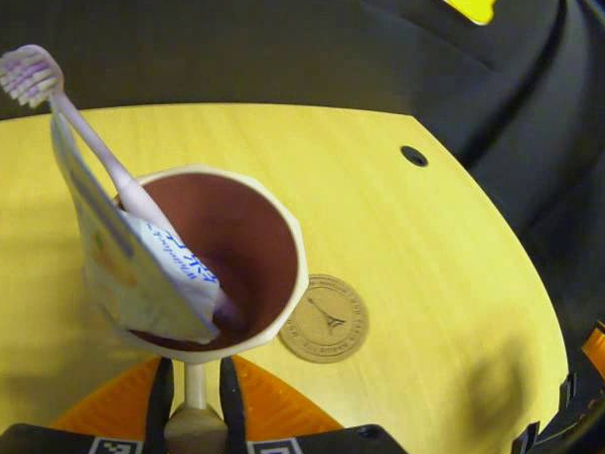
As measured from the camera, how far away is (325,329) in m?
0.265

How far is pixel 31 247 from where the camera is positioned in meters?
0.198

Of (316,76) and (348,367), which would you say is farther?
(316,76)

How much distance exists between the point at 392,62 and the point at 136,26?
0.349 m

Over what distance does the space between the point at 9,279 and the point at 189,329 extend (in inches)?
8.50

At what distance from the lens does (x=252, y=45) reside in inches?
11.93

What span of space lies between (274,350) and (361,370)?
0.085 metres

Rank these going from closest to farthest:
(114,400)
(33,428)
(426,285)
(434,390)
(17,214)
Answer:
(33,428), (114,400), (17,214), (434,390), (426,285)

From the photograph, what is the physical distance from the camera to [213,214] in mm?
138

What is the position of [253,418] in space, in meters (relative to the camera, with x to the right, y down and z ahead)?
(-0.010, 0.070, 0.086)

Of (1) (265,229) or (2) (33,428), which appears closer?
(2) (33,428)

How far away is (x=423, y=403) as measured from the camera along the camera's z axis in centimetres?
25.7

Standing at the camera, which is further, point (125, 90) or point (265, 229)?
point (125, 90)

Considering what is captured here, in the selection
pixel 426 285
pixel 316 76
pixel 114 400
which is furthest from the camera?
pixel 316 76

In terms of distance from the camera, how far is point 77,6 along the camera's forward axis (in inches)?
6.47

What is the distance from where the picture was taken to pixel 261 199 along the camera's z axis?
0.123 metres

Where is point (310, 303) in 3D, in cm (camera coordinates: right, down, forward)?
(1.0, 7.6, 27.6)

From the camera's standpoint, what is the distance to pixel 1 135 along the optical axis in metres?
0.243

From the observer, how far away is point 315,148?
1.386ft

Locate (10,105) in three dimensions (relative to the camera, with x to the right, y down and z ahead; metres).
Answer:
(-0.319, -0.165, 0.223)

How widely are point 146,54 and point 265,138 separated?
19.2 cm

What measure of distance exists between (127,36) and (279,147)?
0.238m

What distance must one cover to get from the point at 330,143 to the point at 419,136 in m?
0.245
